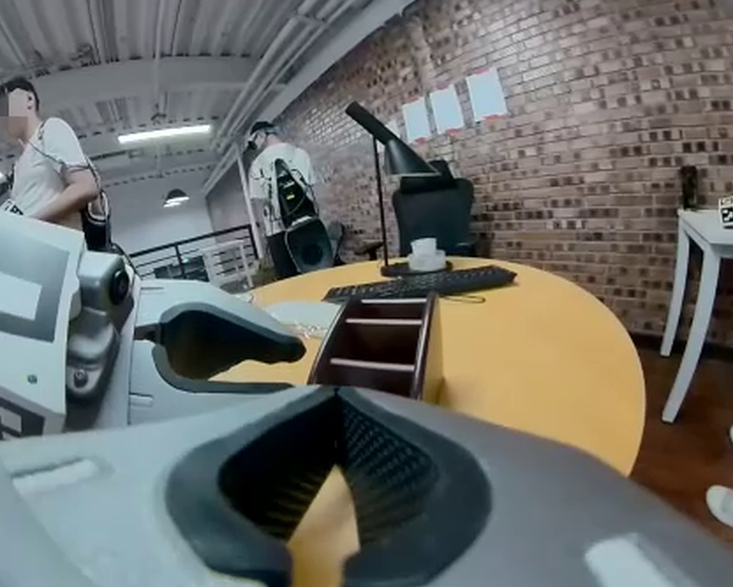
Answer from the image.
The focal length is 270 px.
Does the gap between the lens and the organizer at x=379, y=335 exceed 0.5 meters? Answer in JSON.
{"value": false}

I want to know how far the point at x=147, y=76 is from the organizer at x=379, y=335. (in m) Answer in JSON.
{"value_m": 3.4}

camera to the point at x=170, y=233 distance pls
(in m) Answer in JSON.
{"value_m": 3.9}

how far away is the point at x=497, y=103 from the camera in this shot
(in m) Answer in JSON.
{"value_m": 1.3}

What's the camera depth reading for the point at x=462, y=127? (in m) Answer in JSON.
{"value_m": 1.5}

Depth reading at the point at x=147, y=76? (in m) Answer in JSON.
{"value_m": 1.6}

